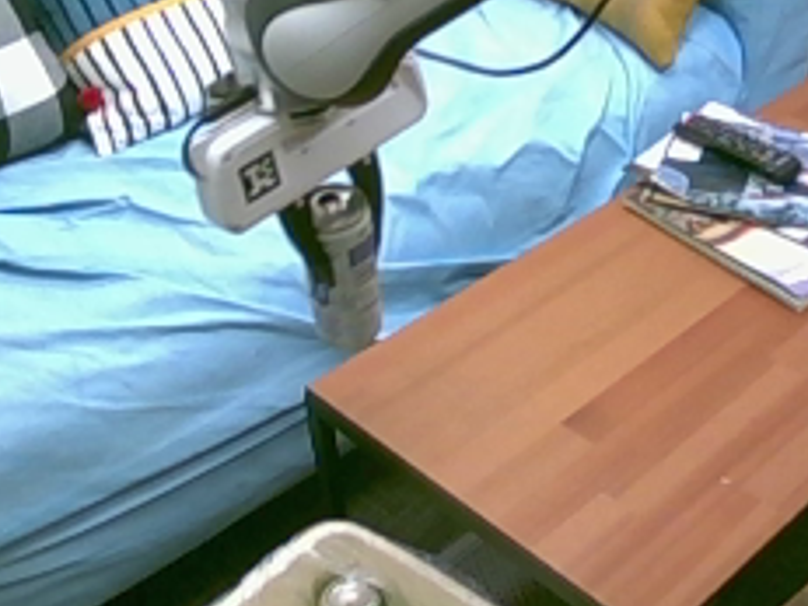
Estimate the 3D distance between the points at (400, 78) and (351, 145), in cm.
6.5
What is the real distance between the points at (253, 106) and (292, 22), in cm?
17.6
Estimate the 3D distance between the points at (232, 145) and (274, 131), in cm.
3.6
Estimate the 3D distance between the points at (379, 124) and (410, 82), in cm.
4.2
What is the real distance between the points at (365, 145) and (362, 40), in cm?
24.3
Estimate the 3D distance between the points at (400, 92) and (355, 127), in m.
0.049
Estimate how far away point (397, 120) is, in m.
1.102
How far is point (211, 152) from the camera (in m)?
0.993
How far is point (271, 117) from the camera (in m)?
1.011
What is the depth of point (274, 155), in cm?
102.8
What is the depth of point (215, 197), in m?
1.010
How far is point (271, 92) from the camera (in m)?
0.998
